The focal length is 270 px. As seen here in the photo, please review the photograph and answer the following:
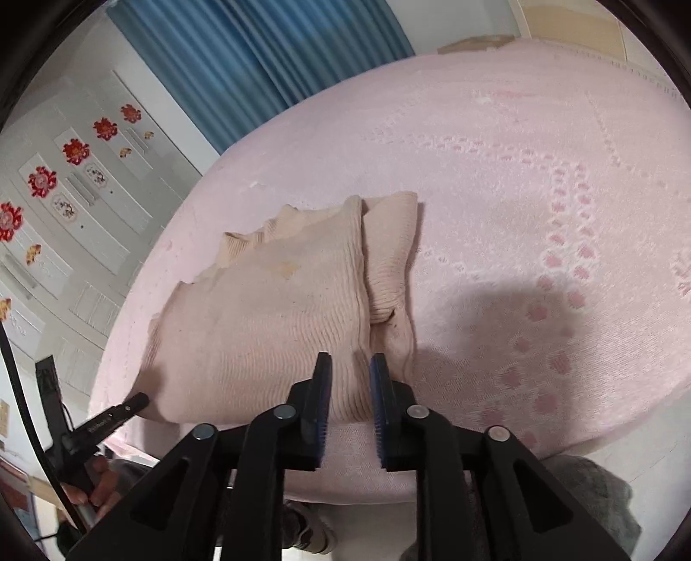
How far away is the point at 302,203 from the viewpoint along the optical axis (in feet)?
1.243

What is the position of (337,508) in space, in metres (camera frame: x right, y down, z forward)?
(-0.008, 0.143, 0.135)

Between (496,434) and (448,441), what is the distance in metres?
0.018

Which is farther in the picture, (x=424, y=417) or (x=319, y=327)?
(x=319, y=327)

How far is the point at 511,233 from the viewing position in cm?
19.2

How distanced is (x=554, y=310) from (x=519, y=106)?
406mm

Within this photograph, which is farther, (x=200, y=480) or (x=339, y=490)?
(x=339, y=490)

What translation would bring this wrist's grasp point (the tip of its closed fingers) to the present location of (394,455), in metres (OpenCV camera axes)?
(0.012, 0.011, -0.062)

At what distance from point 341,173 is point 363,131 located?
0.168m

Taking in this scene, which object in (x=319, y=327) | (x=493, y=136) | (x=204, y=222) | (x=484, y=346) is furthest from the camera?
(x=204, y=222)

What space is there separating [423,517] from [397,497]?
10.9 cm

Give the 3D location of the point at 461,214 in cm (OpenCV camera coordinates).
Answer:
(10.6, -7.5, 22.9)

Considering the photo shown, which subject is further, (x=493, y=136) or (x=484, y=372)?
(x=493, y=136)

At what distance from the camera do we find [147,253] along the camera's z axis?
1501mm

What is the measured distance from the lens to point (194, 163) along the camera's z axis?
6.774 feet

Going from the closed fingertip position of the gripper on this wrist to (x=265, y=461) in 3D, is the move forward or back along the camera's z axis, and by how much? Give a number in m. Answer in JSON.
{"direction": "back", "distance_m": 0.072}

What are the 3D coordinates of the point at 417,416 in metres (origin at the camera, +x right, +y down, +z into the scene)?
(0.021, 0.039, 0.076)

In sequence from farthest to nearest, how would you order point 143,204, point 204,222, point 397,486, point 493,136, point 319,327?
point 143,204 → point 204,222 → point 493,136 → point 319,327 → point 397,486

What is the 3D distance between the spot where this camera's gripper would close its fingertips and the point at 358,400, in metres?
0.030

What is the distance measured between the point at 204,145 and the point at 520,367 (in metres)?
2.722

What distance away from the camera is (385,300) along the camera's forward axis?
7.35 inches

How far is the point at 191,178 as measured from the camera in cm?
204.9

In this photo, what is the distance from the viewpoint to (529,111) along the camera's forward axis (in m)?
0.285

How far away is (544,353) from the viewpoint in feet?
0.433

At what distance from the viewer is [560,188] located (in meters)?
0.189

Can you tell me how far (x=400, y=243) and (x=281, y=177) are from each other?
39.9cm

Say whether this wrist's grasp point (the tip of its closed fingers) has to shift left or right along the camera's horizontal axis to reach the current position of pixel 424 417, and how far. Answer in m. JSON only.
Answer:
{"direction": "right", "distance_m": 0.023}
